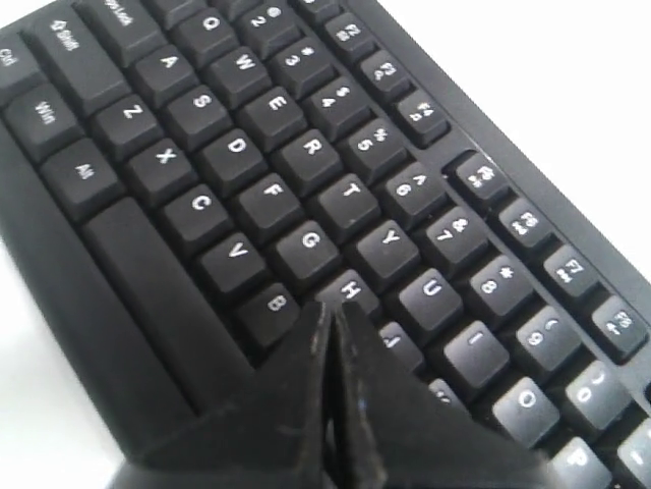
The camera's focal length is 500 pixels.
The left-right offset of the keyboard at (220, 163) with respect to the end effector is 32 mm left.
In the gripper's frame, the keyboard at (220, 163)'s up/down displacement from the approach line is 38 mm up.
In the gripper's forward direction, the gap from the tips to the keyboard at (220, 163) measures 47 mm.
